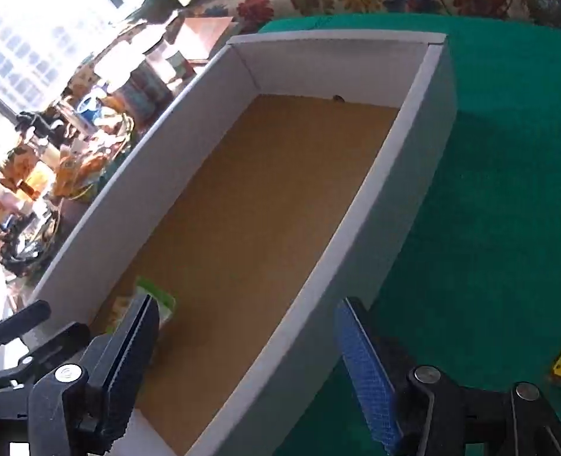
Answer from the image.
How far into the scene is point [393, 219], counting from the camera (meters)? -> 0.284
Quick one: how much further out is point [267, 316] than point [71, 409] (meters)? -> 0.276
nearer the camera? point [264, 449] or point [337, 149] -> point [264, 449]
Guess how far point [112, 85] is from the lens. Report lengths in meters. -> 0.768
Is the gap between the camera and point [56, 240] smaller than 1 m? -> yes
